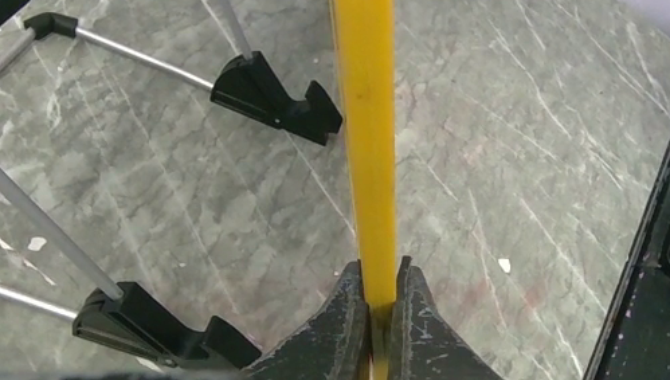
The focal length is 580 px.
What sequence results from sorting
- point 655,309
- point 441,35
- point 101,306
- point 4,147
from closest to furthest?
point 101,306
point 4,147
point 655,309
point 441,35

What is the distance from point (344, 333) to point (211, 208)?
0.725 feet

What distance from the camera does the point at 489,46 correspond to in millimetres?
470

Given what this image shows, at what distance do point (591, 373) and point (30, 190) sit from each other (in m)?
0.31

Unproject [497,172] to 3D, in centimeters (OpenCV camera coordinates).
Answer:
(11.2, -1.2, 38.7)

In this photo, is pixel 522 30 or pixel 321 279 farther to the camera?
pixel 522 30

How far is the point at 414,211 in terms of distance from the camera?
345mm

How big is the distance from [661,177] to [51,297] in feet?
1.42

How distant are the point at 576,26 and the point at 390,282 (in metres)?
0.52

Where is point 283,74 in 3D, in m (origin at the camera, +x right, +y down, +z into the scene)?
(-0.031, -0.073, 0.378)

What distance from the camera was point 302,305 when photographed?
0.950 feet

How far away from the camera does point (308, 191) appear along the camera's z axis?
0.33 meters

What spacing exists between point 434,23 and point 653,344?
289 mm

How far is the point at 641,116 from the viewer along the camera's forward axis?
0.49m

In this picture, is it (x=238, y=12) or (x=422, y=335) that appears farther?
(x=238, y=12)

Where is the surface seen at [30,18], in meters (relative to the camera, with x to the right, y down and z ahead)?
(-0.161, -0.092, 0.337)

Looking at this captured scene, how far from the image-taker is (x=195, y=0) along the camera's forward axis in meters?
0.39

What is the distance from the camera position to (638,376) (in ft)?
1.06

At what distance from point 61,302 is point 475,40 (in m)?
0.35

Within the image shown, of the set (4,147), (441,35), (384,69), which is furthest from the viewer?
(441,35)

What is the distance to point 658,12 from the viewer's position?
2.050 feet

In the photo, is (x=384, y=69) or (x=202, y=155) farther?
(x=202, y=155)

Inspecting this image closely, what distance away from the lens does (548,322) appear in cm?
32.7
